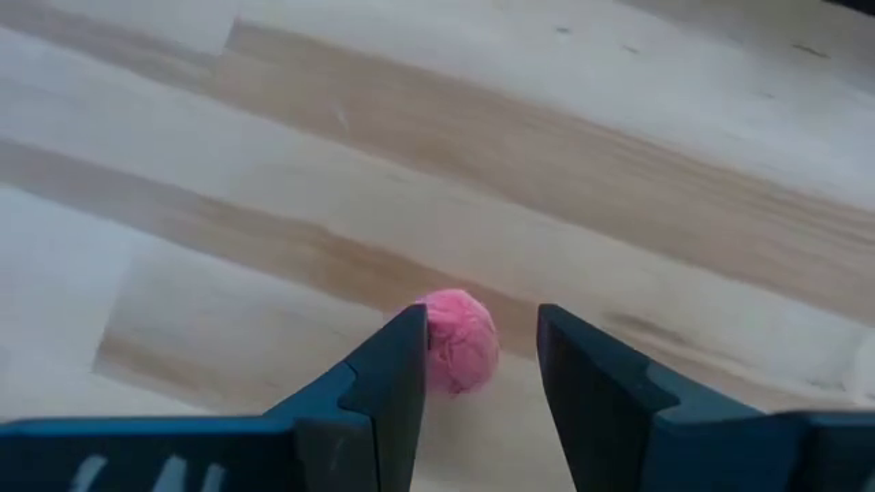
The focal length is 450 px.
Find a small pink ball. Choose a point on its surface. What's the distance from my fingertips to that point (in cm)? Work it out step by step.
Where the fingertips would meet: at (489, 323), depth ≈ 10.9 cm
Small pink ball: at (462, 335), depth ≈ 12.3 cm
Ahead = object depth - fingertip depth = 12.3 - 10.9 = 1.4 cm
Right of the fingertips ≈ -0.6 cm
Down from the fingertips ≈ 0.6 cm
Straight-line distance = sqrt(ahead^2 + right^2 + down^2) = sqrt(1.4^2 + (-0.6)^2 + 0.6^2) = 1.6 cm
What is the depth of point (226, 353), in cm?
12.9
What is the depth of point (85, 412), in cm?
12.6
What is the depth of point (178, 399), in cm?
12.8
